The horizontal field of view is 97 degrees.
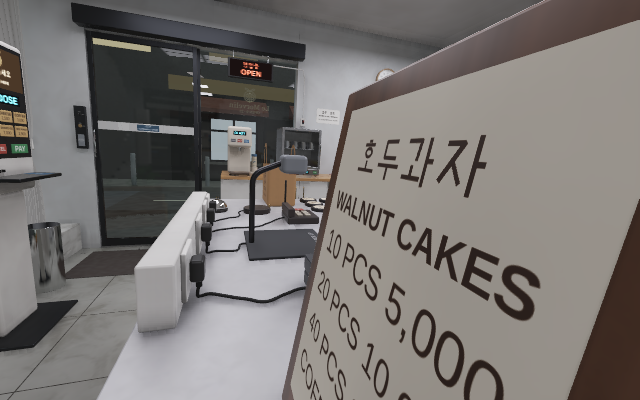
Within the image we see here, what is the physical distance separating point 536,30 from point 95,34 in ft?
12.033

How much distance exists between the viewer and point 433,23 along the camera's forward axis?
3.097 meters

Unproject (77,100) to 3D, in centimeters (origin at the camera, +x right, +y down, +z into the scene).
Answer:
(-230.4, -94.5, 267.7)

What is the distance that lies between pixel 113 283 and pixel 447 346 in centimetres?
277.8

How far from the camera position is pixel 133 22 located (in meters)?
2.607

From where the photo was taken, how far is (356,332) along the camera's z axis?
176 mm

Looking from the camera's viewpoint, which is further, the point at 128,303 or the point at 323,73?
the point at 323,73

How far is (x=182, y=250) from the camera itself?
46.2 centimetres

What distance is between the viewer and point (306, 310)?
27.4cm

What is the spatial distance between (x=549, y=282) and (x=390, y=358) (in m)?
0.087

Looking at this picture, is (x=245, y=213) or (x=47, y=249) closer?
(x=245, y=213)

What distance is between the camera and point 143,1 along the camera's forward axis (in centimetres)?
269.8

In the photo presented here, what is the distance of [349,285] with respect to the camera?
19.6cm

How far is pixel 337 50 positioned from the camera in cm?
334.4

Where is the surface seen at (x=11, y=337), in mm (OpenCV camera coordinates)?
(-1693, 755, 1547)

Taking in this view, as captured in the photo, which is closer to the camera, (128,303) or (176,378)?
(176,378)

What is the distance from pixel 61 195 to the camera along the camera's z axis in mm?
2770

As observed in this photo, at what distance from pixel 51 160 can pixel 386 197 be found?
3653mm

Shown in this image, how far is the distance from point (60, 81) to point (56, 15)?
0.563m

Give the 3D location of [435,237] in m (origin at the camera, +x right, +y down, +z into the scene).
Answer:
(0.051, 0.017, 0.125)

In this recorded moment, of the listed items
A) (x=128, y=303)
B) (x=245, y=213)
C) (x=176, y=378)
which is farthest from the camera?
(x=128, y=303)

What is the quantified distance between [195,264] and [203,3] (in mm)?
3312

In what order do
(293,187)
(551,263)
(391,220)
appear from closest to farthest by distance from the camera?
(551,263) → (391,220) → (293,187)
